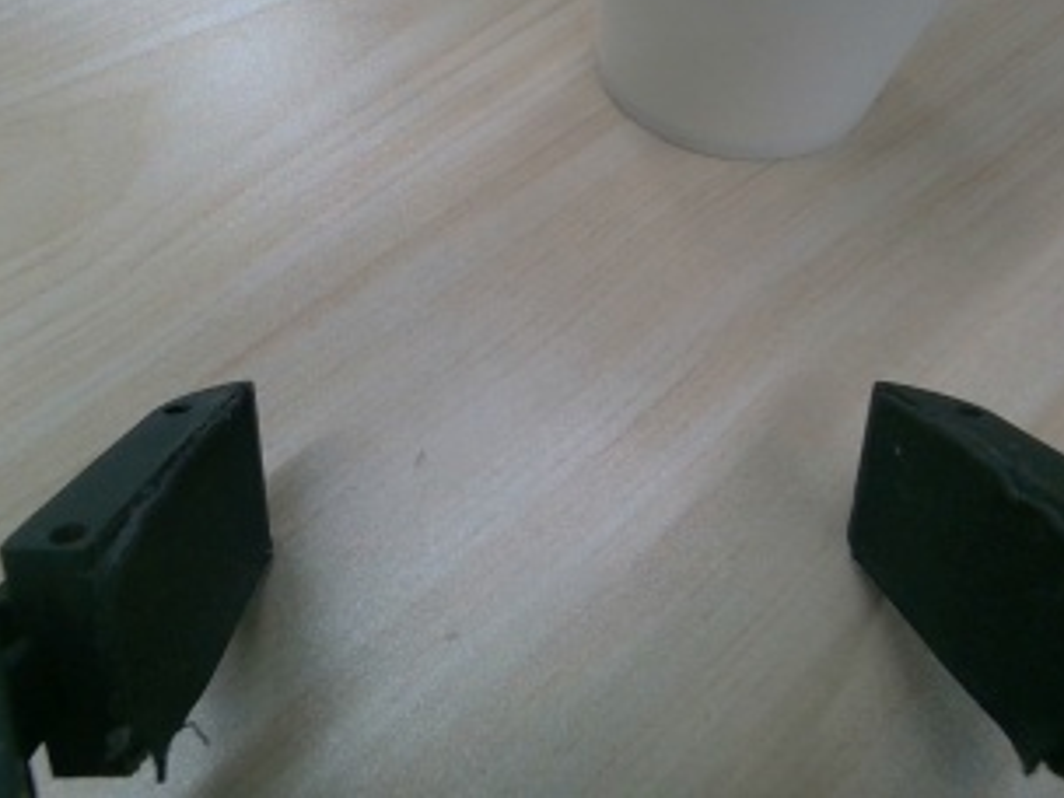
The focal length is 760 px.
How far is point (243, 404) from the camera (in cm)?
8.6
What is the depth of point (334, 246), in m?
0.129
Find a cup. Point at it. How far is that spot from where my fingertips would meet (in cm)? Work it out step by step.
Where the fingertips would meet: at (548, 428), depth ≈ 11.4 cm
Cup: at (754, 47), depth ≈ 11.6 cm
Forward = object depth - fingertip depth = 11.6 - 11.4 = 0.2 cm
Right of the fingertips ≈ 3.2 cm
Down from the fingertips ≈ -5.8 cm
Total distance = √(forward² + right² + down²) = √(0.2² + 3.2² + (-5.8)²) = 6.6 cm
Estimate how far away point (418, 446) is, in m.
0.111
